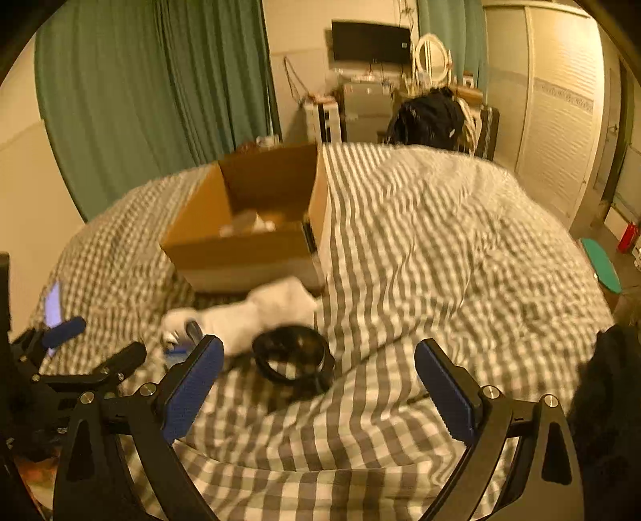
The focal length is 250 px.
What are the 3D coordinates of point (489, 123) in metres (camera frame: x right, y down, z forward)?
(1.644, -1.412, 1.666)

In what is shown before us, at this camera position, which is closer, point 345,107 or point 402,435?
point 402,435

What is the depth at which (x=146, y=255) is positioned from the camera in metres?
0.40

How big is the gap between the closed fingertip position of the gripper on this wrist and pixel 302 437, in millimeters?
83

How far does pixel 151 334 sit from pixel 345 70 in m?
2.38

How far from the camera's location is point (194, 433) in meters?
0.16

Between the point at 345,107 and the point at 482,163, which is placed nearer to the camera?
the point at 482,163

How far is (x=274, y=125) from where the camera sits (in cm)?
204.0

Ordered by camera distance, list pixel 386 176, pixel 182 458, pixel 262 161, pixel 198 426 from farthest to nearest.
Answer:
pixel 386 176, pixel 262 161, pixel 198 426, pixel 182 458

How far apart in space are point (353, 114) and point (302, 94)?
1.864ft

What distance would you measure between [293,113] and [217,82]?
31.91 inches

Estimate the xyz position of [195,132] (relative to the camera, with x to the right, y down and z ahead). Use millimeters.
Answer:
(-1188, -1306, 1885)

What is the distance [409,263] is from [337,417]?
23.4 centimetres

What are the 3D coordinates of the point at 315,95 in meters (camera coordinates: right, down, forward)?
(-0.042, -1.483, 1.733)

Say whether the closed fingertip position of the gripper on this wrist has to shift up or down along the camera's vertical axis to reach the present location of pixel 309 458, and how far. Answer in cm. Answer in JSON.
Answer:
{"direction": "down", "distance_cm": 9.1}

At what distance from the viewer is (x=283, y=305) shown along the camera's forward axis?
8.82 inches

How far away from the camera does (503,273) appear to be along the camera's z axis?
0.29 m

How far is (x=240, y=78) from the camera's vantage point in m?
1.71

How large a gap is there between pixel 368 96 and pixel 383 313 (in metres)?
1.98

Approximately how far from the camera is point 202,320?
195 millimetres

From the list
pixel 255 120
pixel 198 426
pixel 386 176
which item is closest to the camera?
pixel 198 426

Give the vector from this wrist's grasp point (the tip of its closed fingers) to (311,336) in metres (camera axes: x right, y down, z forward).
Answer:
(-0.008, 0.023, 0.083)

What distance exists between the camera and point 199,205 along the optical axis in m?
0.33

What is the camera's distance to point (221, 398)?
199mm

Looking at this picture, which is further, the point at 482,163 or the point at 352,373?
the point at 482,163

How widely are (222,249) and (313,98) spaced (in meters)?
1.99

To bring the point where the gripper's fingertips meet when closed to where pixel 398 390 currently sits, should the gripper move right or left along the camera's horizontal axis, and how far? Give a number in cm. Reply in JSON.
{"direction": "right", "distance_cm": 6.1}
